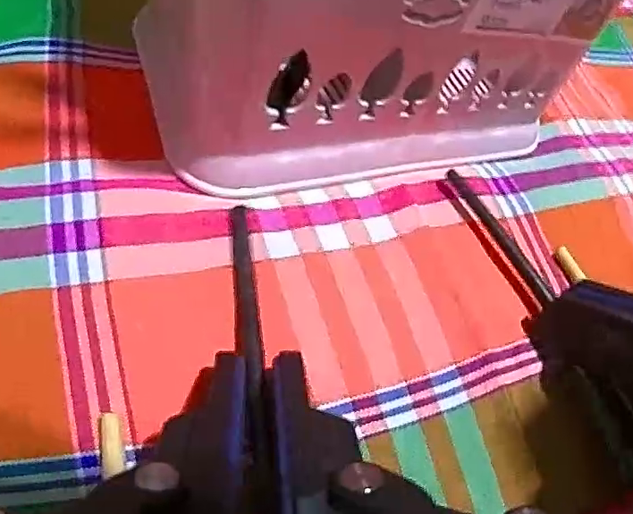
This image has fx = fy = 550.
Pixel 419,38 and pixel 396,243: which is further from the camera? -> pixel 396,243
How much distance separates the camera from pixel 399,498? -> about 0.078 m
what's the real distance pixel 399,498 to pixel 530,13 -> about 0.129 m
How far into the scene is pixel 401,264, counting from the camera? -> about 0.155 m
